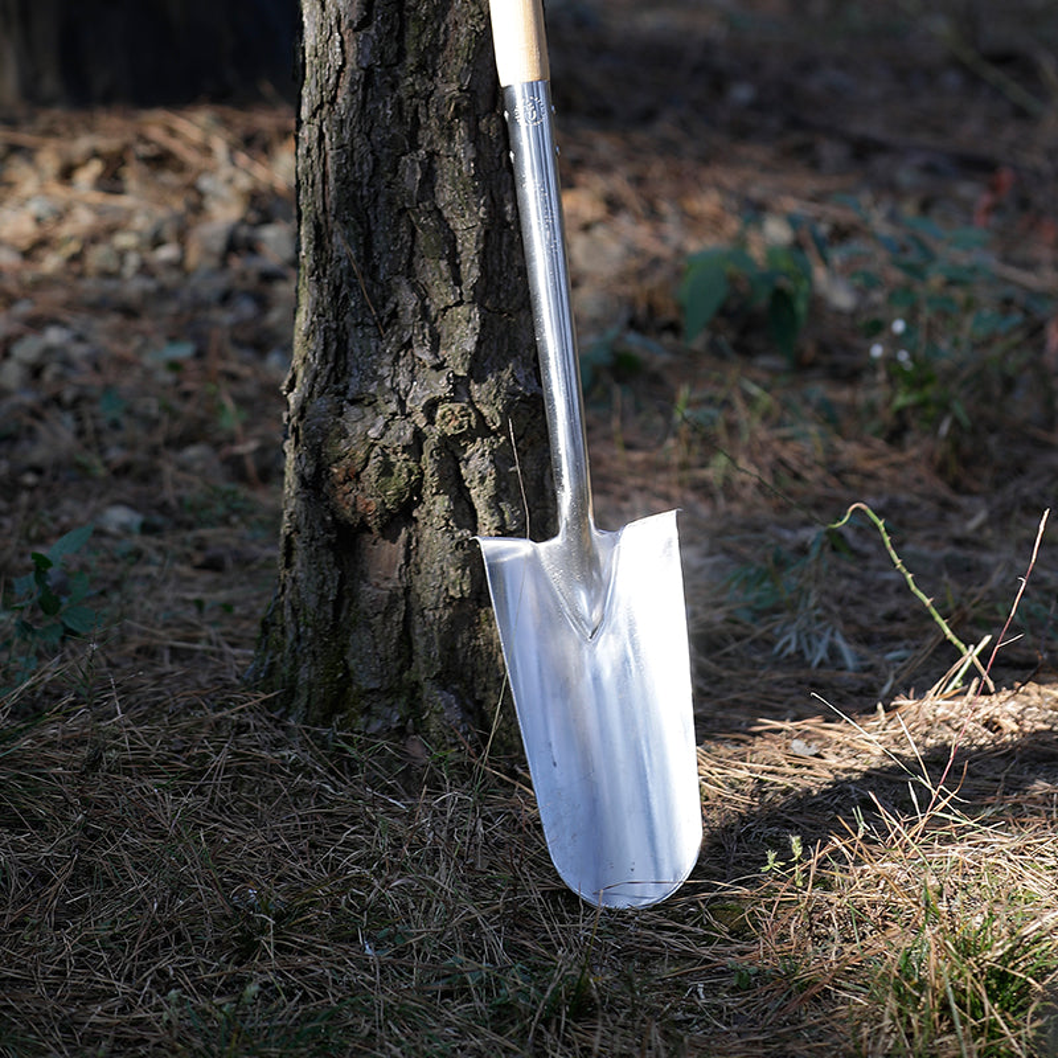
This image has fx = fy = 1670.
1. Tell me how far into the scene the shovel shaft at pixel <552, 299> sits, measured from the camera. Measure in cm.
119.1
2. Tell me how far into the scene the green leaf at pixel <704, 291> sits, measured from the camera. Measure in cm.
187.4
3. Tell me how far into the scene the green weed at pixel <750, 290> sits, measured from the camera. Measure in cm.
204.7
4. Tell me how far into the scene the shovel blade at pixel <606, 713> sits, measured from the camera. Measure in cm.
119.5
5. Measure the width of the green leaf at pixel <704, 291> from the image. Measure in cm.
5.2
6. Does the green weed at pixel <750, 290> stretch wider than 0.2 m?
no
